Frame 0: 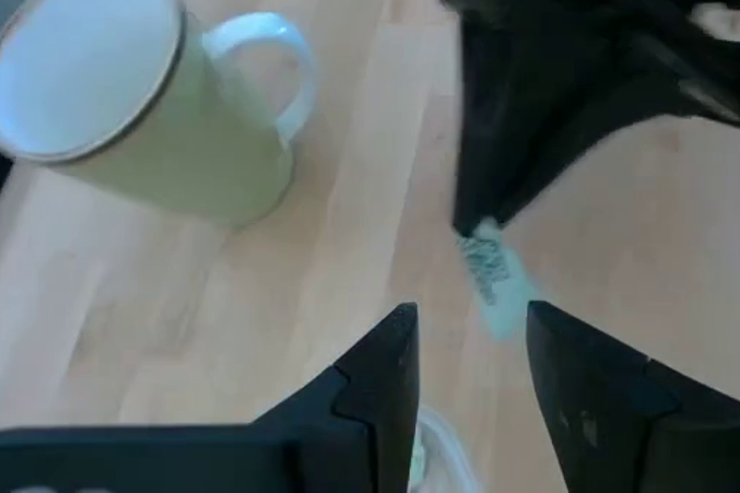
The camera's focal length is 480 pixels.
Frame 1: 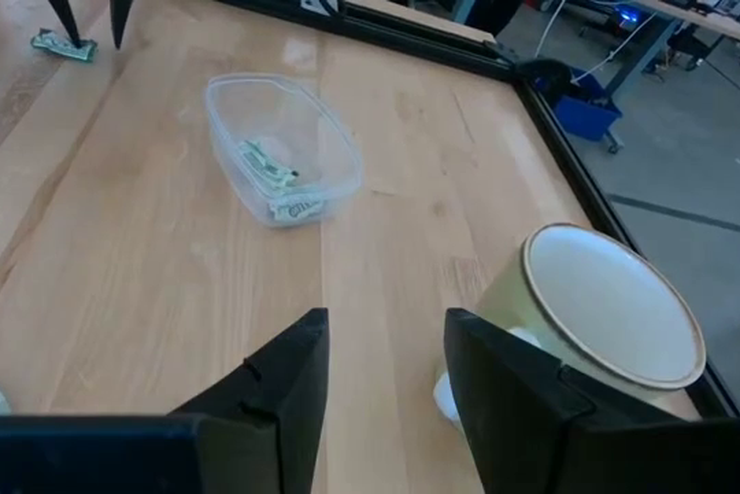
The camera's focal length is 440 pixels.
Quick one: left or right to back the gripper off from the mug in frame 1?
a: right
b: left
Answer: b
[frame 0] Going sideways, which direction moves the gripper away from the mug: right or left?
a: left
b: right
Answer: b
